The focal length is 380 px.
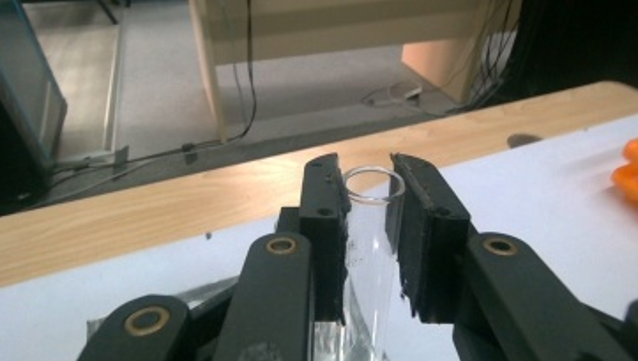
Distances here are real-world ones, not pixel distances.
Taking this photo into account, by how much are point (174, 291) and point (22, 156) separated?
4.019ft

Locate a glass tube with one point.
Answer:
(370,236)

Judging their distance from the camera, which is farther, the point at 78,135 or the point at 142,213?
the point at 78,135

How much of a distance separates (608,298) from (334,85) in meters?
1.86

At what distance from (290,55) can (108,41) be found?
171.9cm

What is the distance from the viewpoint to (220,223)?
322 millimetres

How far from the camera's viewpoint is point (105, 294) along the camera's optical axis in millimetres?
243

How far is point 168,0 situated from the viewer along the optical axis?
3.35 metres

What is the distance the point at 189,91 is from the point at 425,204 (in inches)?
81.29

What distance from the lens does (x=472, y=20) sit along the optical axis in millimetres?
1649

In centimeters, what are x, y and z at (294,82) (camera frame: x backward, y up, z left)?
(-205.1, 52.2, 13.0)

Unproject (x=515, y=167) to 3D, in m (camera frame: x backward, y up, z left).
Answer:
(-0.352, 0.012, -0.183)

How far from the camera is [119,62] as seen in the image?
7.447ft

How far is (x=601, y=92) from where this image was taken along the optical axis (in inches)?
20.52

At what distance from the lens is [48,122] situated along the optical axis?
4.669 feet

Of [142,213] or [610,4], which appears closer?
[142,213]

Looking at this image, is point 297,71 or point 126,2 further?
point 126,2

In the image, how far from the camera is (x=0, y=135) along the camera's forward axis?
1.10m
